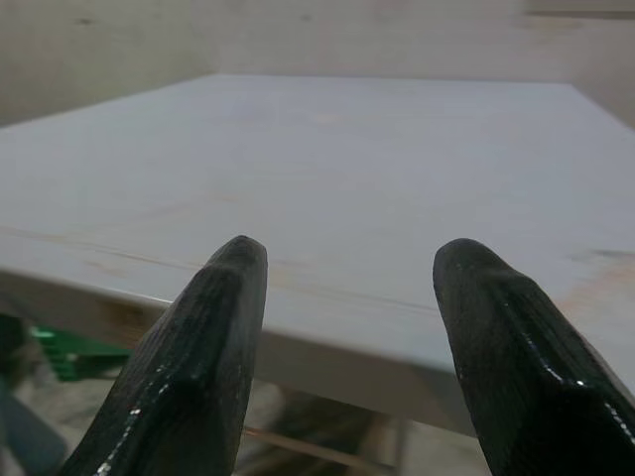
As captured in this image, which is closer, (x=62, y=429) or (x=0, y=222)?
(x=0, y=222)

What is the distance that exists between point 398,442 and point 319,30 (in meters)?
0.929

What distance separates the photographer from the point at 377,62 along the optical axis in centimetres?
88.2

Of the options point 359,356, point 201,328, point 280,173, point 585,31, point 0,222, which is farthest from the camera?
point 585,31

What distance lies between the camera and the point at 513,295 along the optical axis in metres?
0.070

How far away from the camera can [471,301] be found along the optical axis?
0.080 meters

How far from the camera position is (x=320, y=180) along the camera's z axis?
0.354 meters

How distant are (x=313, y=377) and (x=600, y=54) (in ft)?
3.302

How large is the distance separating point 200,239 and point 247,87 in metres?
0.618

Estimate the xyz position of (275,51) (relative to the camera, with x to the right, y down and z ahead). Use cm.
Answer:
(-9.5, -41.4, 91.2)

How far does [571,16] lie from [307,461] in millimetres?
1112

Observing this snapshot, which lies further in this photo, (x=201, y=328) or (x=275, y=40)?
(x=275, y=40)

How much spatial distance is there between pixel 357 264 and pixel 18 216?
254 mm

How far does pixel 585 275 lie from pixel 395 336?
4.99 inches

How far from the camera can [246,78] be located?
0.887 metres

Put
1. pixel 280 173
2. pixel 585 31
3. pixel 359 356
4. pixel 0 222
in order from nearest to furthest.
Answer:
1. pixel 359 356
2. pixel 0 222
3. pixel 280 173
4. pixel 585 31

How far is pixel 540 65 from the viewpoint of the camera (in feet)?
2.844

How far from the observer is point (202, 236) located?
26.8 centimetres

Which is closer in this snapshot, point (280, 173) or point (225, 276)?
point (225, 276)

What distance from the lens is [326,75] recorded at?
0.910 metres

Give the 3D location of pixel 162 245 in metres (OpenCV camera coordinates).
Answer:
(-0.100, 0.008, 0.258)

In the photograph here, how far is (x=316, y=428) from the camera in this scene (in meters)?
0.939

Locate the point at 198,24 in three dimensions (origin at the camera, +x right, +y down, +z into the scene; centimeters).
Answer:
(-27.2, -48.1, 92.3)
